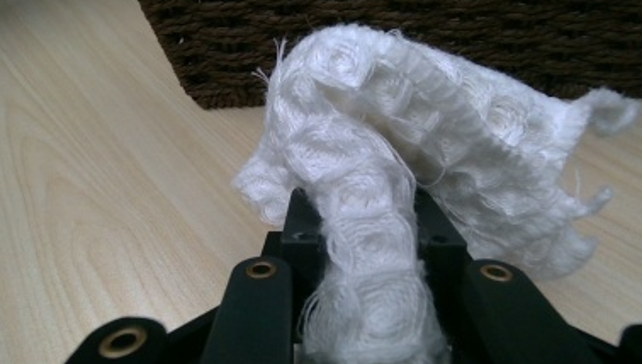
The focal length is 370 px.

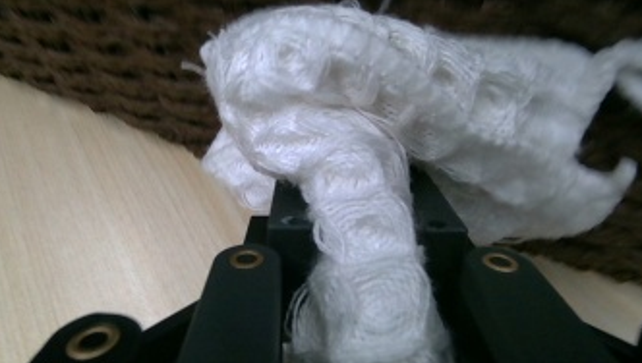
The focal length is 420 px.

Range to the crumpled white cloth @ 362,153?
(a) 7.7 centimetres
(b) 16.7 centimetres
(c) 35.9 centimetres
a
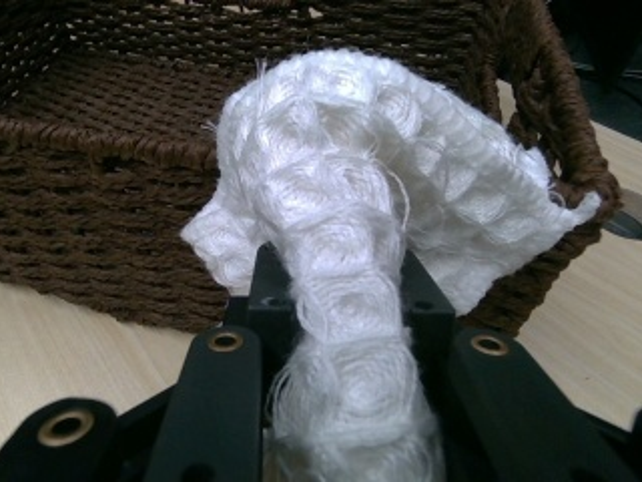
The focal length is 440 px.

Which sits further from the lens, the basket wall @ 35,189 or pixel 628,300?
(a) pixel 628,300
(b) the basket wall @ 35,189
a
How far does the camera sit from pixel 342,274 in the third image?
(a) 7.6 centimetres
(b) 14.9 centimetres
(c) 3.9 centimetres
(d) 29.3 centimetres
a
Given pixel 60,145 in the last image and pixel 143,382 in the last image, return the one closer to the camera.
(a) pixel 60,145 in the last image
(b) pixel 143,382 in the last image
a
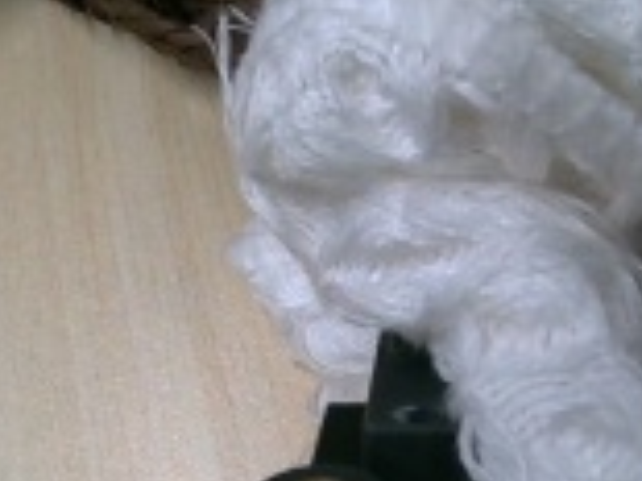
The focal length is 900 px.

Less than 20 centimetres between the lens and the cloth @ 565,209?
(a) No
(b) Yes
b
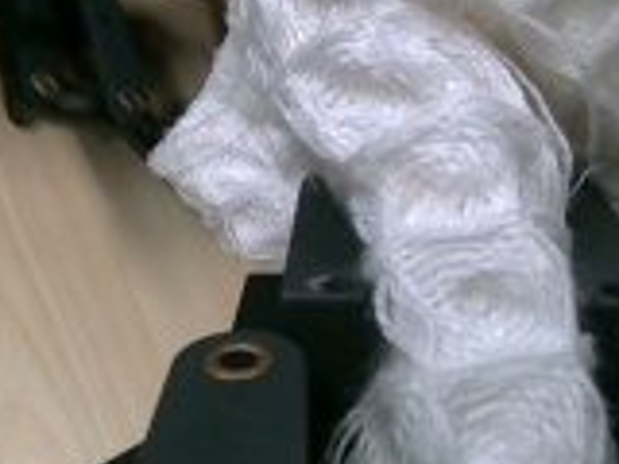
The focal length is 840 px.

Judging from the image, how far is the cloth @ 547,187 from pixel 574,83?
1.1 centimetres
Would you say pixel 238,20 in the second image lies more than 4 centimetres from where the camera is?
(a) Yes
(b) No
a
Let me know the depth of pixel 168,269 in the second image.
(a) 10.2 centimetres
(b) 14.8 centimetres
b
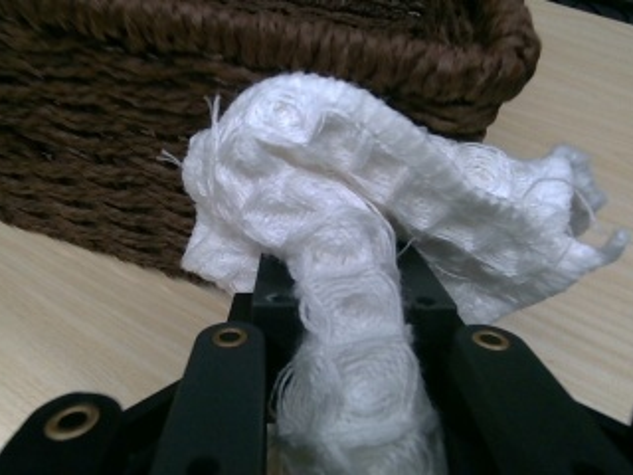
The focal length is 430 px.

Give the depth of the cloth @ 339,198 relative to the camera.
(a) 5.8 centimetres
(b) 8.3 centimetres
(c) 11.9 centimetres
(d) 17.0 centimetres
b
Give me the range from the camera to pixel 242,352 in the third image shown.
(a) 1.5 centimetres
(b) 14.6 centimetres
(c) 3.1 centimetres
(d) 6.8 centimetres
d
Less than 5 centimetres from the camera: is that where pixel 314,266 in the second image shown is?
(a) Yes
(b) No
b
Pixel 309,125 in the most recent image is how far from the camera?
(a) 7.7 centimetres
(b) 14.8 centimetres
a
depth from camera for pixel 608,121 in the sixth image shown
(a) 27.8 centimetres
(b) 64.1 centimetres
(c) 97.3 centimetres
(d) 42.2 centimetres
a
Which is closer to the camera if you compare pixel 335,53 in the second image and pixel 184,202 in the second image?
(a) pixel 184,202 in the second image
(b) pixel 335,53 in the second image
b
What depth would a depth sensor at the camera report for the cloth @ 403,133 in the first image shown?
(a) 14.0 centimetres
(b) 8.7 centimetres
b
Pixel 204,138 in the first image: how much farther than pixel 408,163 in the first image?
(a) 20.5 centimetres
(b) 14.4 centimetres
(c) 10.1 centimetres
c
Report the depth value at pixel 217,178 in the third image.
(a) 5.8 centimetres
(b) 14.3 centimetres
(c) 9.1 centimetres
b
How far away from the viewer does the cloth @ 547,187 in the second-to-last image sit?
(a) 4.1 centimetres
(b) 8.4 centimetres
b
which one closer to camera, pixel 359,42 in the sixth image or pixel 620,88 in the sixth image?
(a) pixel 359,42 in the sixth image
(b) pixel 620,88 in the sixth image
a
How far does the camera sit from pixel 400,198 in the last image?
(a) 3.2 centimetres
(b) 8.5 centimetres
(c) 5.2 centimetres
b
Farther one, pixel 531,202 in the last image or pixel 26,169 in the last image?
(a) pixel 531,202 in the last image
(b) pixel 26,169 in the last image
b
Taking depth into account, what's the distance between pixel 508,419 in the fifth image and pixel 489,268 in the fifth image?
1.3 centimetres
